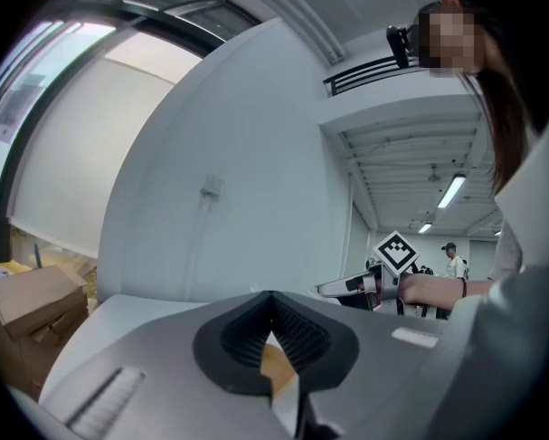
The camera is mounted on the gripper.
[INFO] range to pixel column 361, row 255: 385.0 cm
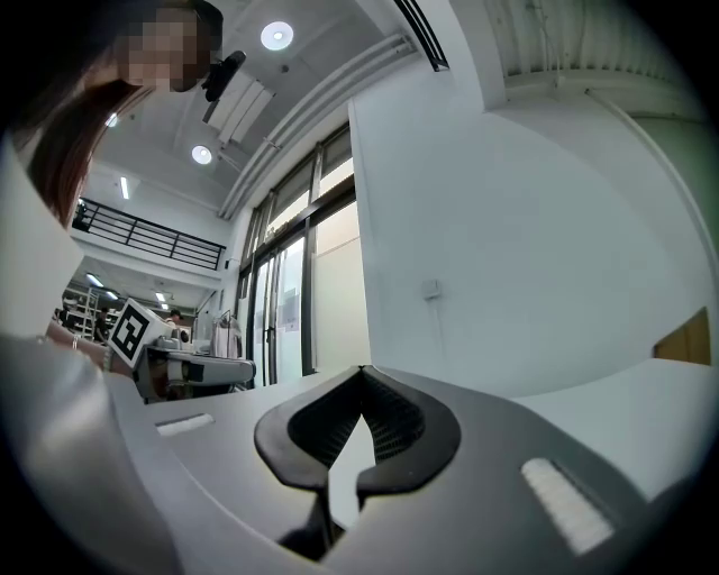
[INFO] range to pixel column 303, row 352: 160.7 cm
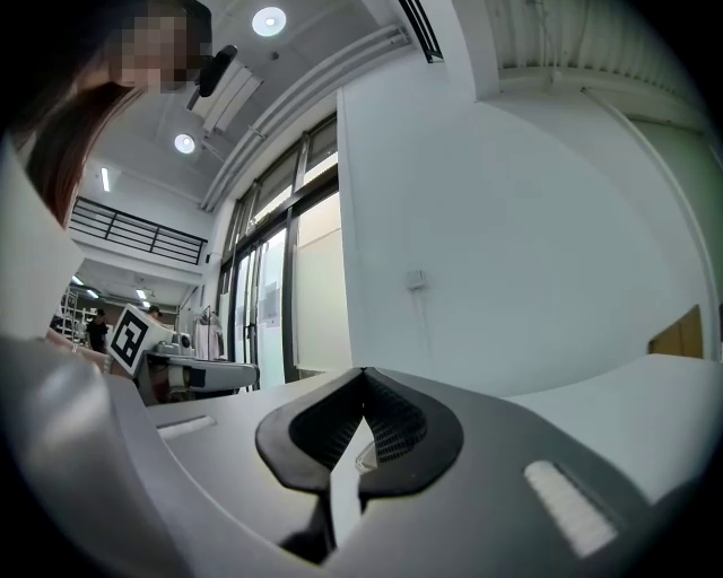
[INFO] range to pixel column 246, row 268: 235.9 cm
